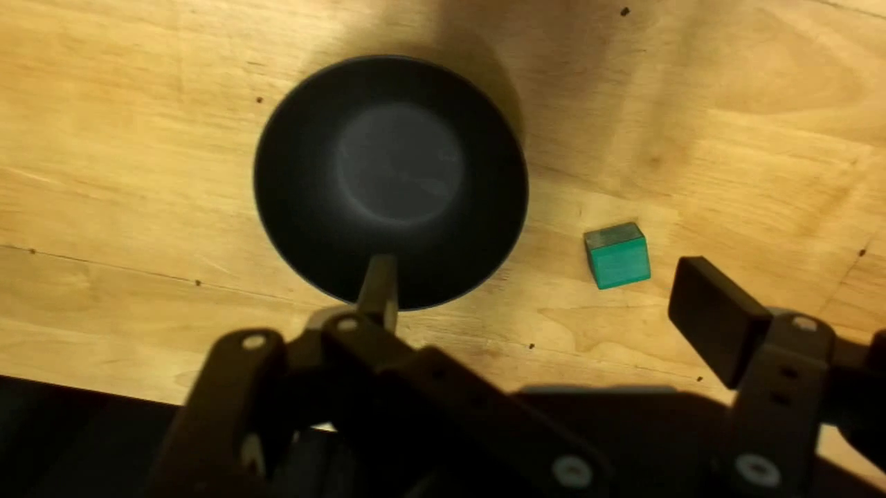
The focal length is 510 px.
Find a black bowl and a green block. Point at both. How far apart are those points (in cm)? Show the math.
Black bowl: pixel (401, 166), depth ≈ 38.0 cm
Green block: pixel (619, 264), depth ≈ 39.6 cm
Difference across the image ≈ 18.4 cm
Depth difference = 39.6 − 38.0 = 1.6 cm
Straight-line distance = √(difference across the image² + depth difference²) = √(18.4² + 1.6²) = 18.5 cm
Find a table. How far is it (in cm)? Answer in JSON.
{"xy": [104, 138], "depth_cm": 38.0}
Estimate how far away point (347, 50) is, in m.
0.352
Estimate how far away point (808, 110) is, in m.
0.354
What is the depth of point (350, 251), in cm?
39.0
